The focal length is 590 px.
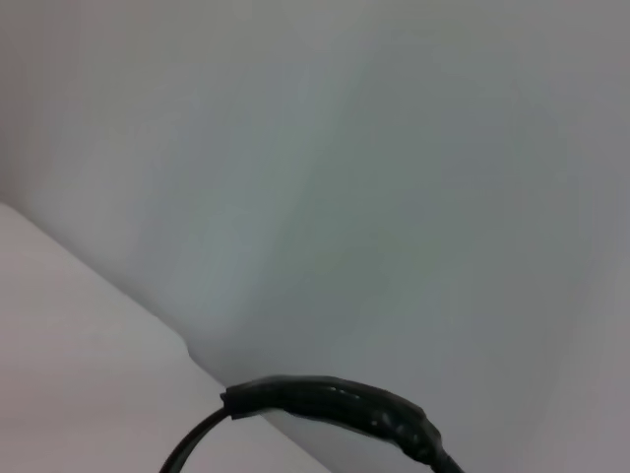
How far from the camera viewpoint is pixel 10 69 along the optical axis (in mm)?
847

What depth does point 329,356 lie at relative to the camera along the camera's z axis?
0.52 meters

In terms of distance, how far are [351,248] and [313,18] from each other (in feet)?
0.72

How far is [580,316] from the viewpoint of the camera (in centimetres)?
41.0

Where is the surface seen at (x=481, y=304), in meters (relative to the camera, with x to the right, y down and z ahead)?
(0.120, 0.050, 0.449)

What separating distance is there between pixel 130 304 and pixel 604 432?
47.1cm

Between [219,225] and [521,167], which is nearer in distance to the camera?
[521,167]

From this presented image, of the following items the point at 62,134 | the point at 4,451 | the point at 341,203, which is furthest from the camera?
the point at 62,134

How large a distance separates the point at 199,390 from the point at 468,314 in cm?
23.7

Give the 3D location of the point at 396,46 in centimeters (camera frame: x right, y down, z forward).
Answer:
(6.3, -16.1, 50.4)

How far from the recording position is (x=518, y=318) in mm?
433

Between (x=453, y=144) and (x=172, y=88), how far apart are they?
0.34 meters

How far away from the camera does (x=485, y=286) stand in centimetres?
44.8

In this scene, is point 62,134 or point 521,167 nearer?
point 521,167

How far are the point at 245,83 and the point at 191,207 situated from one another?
0.14m

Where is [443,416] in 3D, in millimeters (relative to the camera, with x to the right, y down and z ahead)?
(93, 136, 458)

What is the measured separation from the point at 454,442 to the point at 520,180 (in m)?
0.20

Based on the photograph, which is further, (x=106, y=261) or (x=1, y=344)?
(x=106, y=261)

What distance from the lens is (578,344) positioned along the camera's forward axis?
0.41 m

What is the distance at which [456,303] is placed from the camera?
460 millimetres

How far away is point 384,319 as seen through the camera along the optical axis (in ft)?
1.62

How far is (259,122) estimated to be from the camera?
1.921 ft

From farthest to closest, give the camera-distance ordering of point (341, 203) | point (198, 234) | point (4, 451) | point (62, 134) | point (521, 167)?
1. point (62, 134)
2. point (198, 234)
3. point (341, 203)
4. point (521, 167)
5. point (4, 451)
